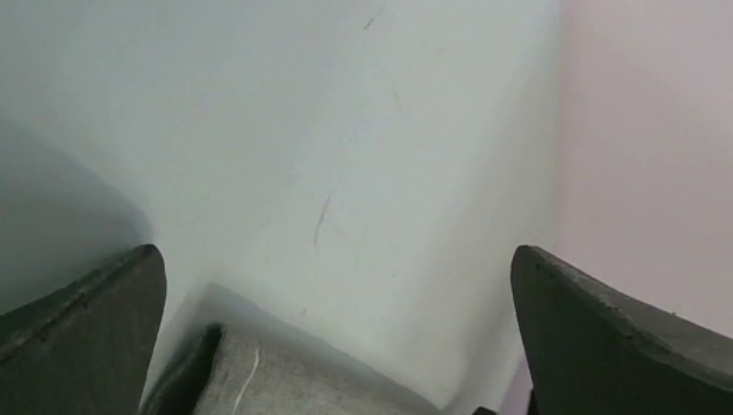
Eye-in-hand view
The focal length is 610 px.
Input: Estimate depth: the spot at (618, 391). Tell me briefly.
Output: About 3.6 inches.
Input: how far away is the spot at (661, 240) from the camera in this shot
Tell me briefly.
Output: 26.3 inches.
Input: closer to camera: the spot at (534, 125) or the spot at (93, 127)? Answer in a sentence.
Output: That's the spot at (93, 127).
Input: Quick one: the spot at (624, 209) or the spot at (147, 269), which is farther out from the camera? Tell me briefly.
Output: Looks like the spot at (624, 209).
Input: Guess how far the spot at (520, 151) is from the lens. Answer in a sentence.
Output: It's roughly 18.2 inches from the lens.
